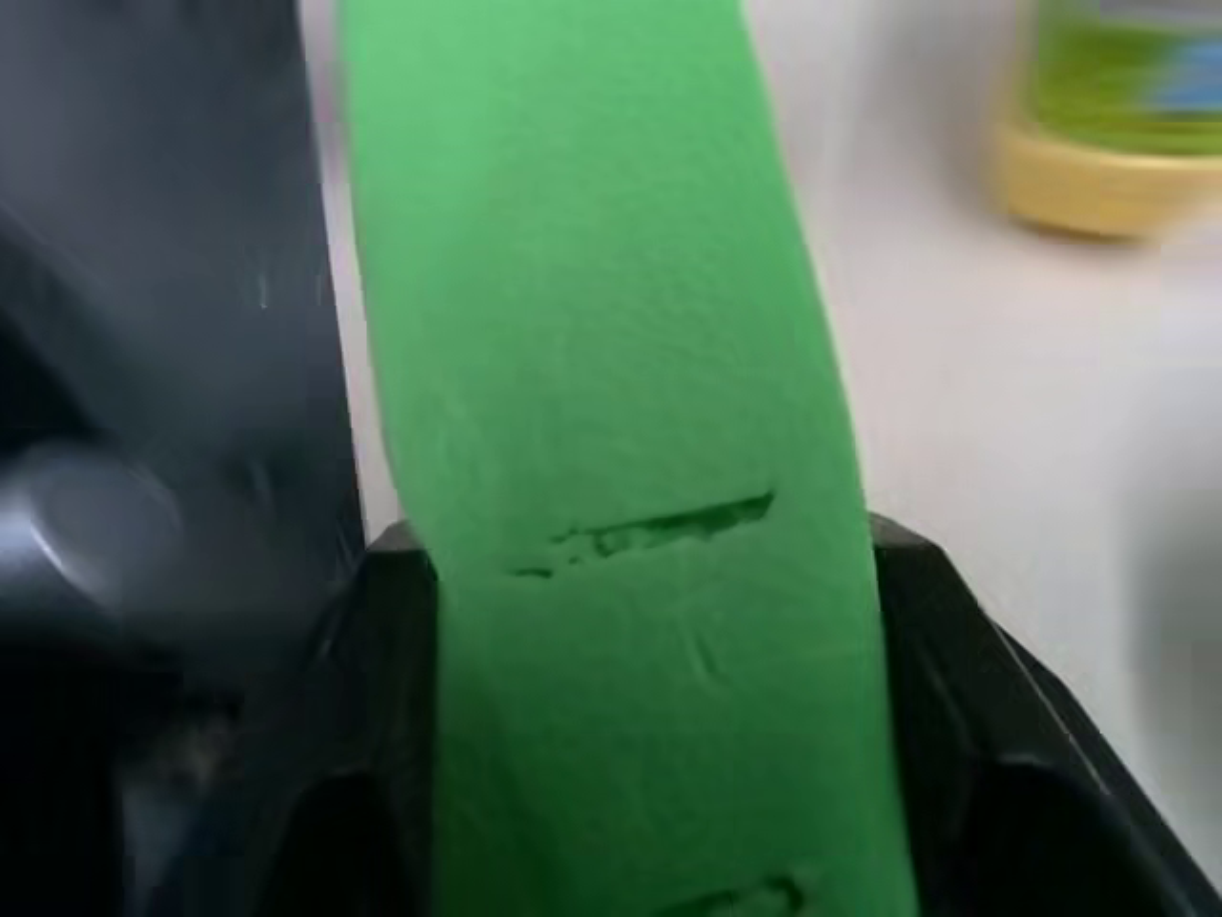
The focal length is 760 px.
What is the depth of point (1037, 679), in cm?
6.3
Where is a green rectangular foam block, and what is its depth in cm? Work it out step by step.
Pixel: (611, 478)
Edges: (395, 486), (852, 431)
Size in the image = √((852 - 395)² + (486 - 431)²) = 460 px
Physical size ≈ 4.4 cm
Depth = focal length × physical size / size in the image = 760 × 4.4 / 460 = 7.3 cm
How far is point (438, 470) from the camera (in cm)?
7.1
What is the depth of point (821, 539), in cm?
6.7
